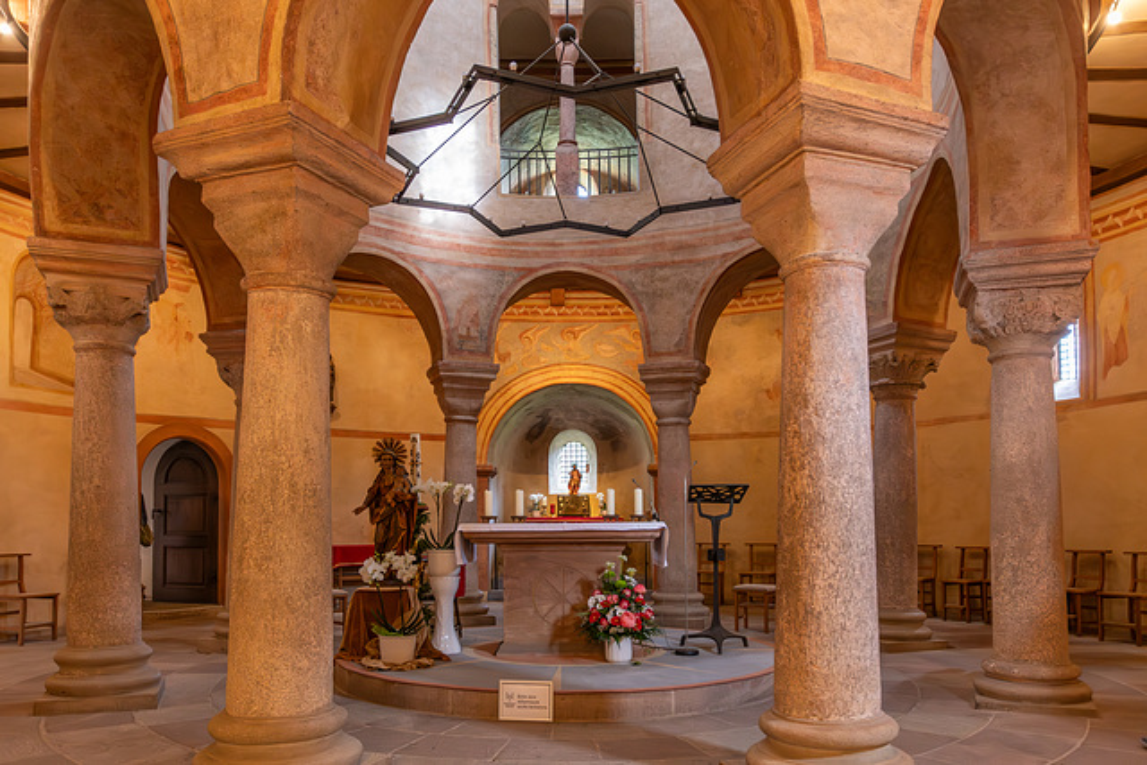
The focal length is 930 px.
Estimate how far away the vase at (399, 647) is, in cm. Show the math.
Endpoints: (378, 648), (416, 648)
Real span: about 32.3 cm
Span in pixels = 416 - 378 = 38 px
Distance from the camera = focal length * real span / span in pixels = 930 * 32.3 / 38 = 790.5 cm
